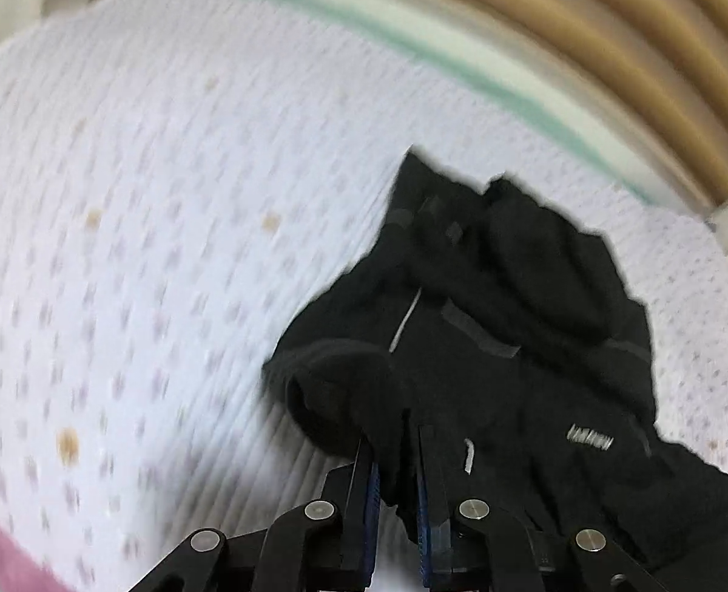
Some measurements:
dist the black jacket at pixel [505, 347] to the floral quilt at pixel [135, 286] in millimeters? approx 373mm
dist the spot at [304, 87] to the spot at [131, 219] in millimeters? approx 399mm
dist the spot at [574, 316] to the spot at [628, 90] in millimeters? approx 765mm
